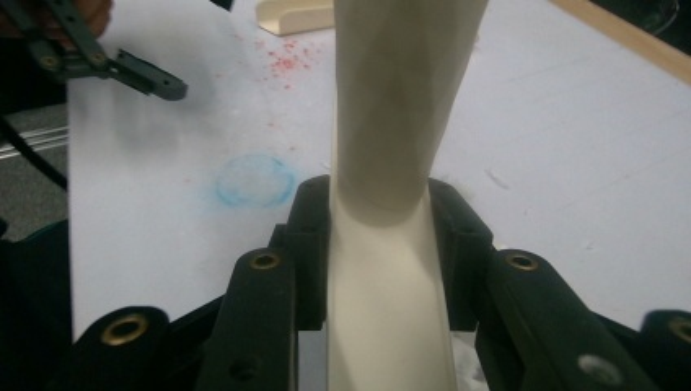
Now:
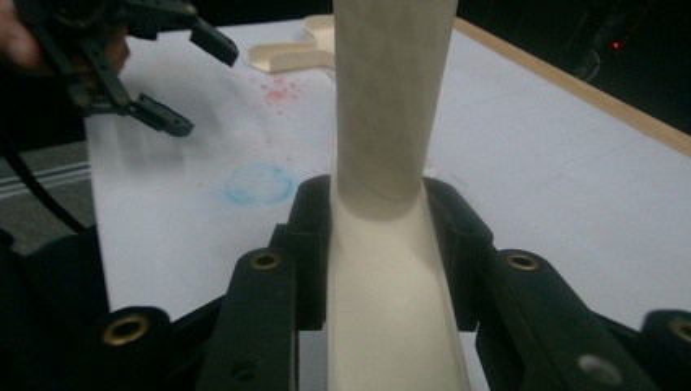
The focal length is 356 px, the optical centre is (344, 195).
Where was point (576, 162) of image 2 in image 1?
[648, 158]
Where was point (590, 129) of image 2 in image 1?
[672, 112]
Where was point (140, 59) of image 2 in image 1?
[135, 18]
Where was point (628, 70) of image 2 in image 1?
out of view
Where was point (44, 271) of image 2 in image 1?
[31, 263]
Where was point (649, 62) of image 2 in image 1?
out of view
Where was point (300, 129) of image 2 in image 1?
[309, 109]
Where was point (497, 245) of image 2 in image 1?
hidden
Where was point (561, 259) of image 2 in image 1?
[620, 295]
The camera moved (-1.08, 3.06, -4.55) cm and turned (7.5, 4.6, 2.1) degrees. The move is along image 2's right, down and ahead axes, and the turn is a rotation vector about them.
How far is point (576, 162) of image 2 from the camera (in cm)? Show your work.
In image 1: (648, 158)
Lens distortion: small
With the camera's turn undone = (648, 158) rotated by (-7.5, -4.6, -2.1) degrees = (599, 196)
Shift in y = 196 - 162 = 34 px
Pixels from centre = 196 - 195 = 1 px
Depth = (focal length · move down - pixels from centre · move ahead) / shift = (356 · 3.06 - 1 · (-4.55)) / 34 = (1089.36 - (-4.55)) / 34 = 1093.91 / 34 = 32.2 cm
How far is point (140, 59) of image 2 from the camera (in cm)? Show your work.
In image 1: (135, 18)
Lens distortion: small
With the camera's turn undone = (135, 18) rotated by (-7.5, -4.6, -2.1) degrees = (102, 74)
Shift in x = 102 - 140 = -38 px
Pixels from centre = 102 - 344 = -242 px
Depth = (focal length · move right - pixels from centre · move ahead) / shift = (356 · (-1.08) - (-242) · (-4.55)) / (-38) = (-384.48 - 1101.1) / (-38) = -1485.58 / (-38) = 39.1 cm
